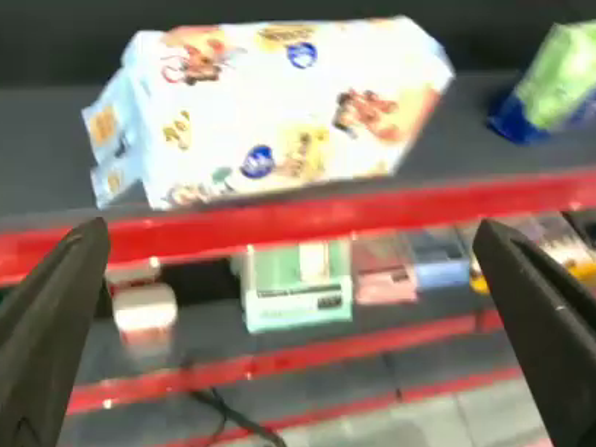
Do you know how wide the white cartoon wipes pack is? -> 11.3 cm
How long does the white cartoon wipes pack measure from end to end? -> 25.1 cm
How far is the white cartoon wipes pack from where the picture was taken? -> 28.7 cm
